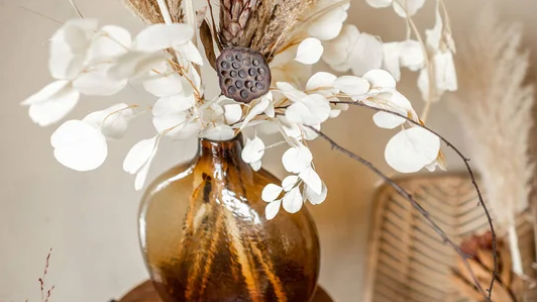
the dried seed head at column 238, row 14 z-depth = 36.3 inches.
the amber glass vase at column 228, row 249 z-depth = 38.8 inches.
the dried reed stalk at column 499, row 119 z-depth = 50.4 inches.
the glass vase neck at column 220, row 151 z-depth = 38.6 inches.
the point at column 171, row 72 z-depth = 35.2 inches.
